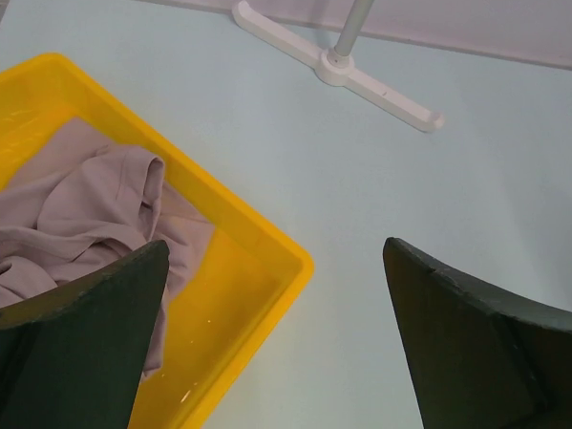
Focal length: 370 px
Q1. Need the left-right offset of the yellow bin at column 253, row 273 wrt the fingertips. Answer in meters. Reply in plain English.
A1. My estimate is 0.025 m to the left.

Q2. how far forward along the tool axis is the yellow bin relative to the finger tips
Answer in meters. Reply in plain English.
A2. About 0.112 m.

